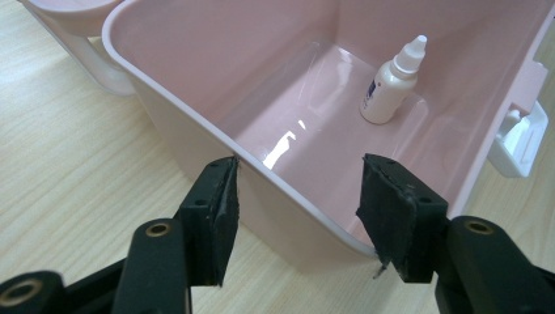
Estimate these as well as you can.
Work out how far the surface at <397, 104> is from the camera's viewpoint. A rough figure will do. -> 24 centimetres or so.
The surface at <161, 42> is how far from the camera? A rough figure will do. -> That's 16 centimetres.
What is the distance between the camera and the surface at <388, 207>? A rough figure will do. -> It's about 8 centimetres away.
